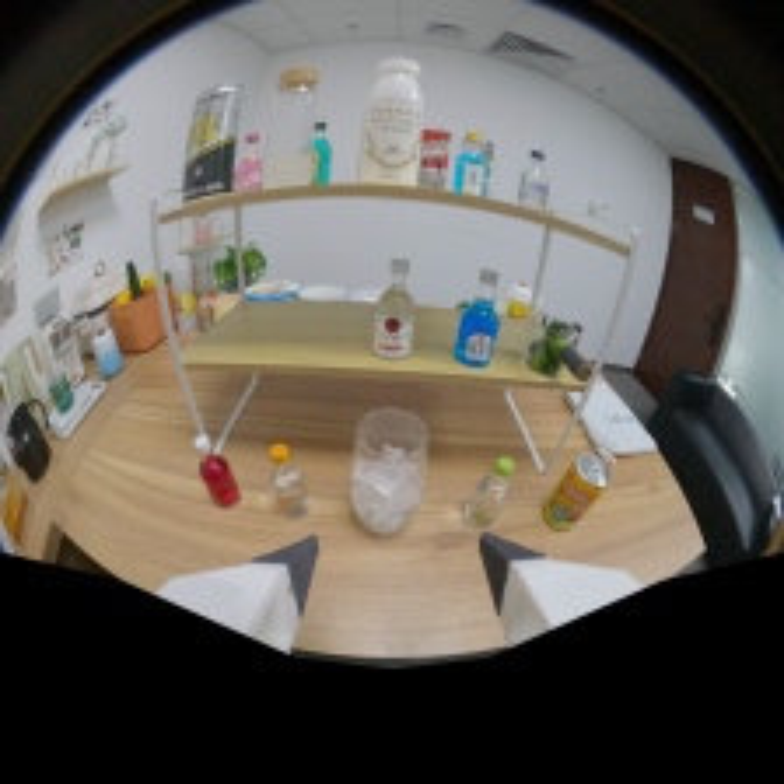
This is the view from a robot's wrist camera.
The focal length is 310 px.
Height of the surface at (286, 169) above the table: 34.5 centimetres
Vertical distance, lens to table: 30.9 centimetres
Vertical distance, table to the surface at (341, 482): 0.0 centimetres
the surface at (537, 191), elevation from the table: 36.2 centimetres
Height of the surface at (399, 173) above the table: 34.0 centimetres
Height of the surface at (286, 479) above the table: 6.8 centimetres
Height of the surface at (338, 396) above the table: 0.0 centimetres
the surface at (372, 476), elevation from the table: 10.6 centimetres
